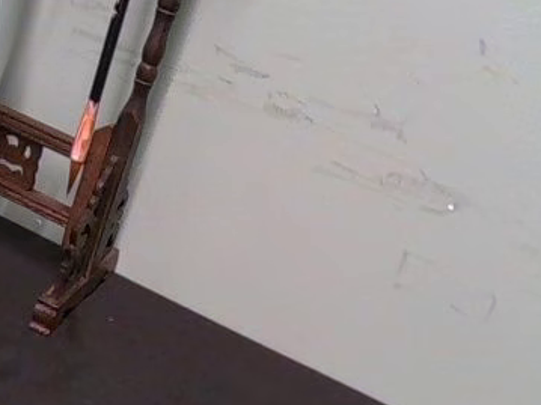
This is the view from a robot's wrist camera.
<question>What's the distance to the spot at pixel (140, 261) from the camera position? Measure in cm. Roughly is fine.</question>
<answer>approx. 43 cm</answer>
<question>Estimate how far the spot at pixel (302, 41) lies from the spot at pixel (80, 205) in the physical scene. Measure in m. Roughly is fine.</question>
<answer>approx. 0.17 m</answer>
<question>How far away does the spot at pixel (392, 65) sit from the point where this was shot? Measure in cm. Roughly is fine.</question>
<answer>approx. 37 cm</answer>
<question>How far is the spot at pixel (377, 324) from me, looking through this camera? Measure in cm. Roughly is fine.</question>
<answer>approx. 41 cm</answer>
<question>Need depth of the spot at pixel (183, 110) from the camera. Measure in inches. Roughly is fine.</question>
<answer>approx. 16 in</answer>
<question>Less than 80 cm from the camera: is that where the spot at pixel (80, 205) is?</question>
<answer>yes</answer>
